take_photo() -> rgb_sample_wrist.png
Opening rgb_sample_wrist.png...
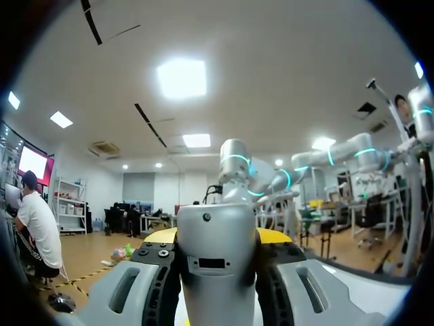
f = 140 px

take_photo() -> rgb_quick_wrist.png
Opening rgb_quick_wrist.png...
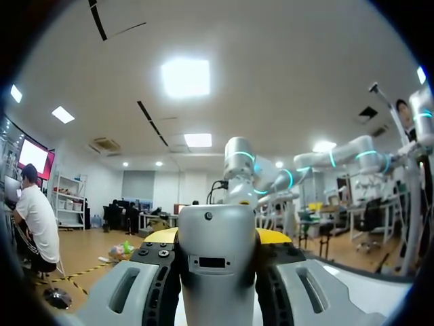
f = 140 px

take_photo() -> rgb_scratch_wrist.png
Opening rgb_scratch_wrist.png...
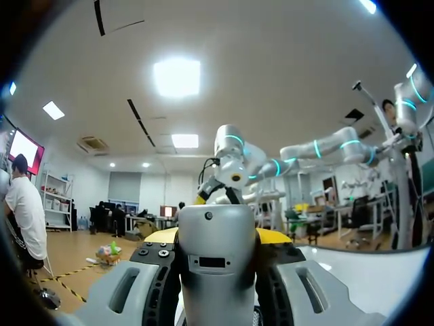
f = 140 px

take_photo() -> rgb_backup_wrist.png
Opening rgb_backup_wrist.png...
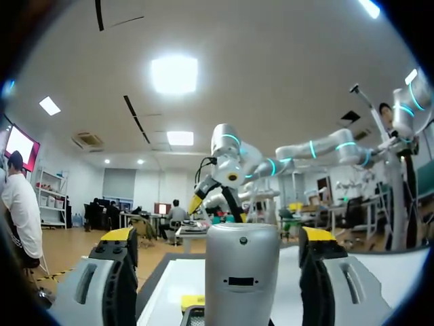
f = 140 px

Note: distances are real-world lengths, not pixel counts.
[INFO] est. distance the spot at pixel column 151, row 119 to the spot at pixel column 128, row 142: 1.32 meters.
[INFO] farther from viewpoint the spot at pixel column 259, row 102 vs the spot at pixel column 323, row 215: The spot at pixel column 323, row 215.
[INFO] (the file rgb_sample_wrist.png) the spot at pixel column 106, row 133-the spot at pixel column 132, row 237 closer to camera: The spot at pixel column 106, row 133.
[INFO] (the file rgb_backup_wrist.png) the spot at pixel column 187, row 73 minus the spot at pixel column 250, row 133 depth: -1.63 meters.
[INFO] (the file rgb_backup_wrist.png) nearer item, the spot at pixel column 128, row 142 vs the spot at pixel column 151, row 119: The spot at pixel column 151, row 119.
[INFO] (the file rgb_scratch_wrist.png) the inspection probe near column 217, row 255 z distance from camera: 0.07 meters.
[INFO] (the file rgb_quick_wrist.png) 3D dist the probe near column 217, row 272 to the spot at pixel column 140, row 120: 2.98 meters.
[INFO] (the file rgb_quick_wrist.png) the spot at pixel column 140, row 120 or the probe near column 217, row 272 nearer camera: The probe near column 217, row 272.
